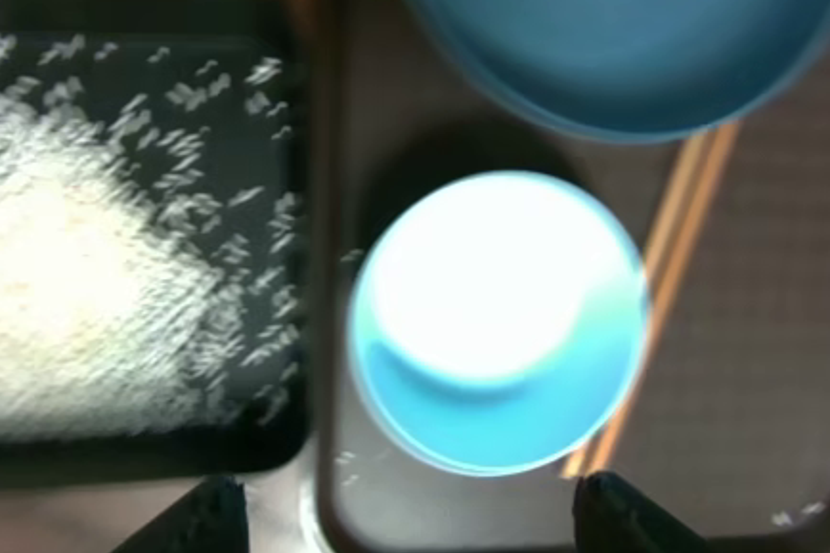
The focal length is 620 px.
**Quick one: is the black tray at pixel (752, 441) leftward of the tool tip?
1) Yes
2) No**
2) No

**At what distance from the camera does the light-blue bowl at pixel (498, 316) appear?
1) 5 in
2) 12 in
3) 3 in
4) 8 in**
2) 12 in

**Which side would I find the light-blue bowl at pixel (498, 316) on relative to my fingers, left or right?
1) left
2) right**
2) right

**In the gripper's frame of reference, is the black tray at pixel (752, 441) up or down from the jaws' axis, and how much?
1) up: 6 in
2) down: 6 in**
2) down: 6 in

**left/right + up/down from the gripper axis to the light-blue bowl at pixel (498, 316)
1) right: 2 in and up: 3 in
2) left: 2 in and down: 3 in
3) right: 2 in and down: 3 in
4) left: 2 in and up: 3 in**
3) right: 2 in and down: 3 in

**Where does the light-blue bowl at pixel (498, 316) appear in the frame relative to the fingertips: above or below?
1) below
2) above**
2) above

